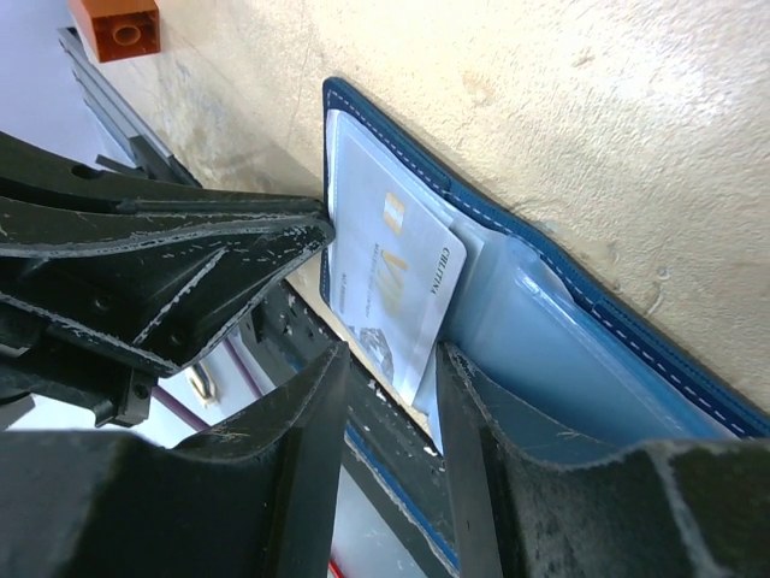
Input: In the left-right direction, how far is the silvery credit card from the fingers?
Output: right: 0.2 centimetres
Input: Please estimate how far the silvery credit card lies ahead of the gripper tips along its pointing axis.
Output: 1.8 centimetres
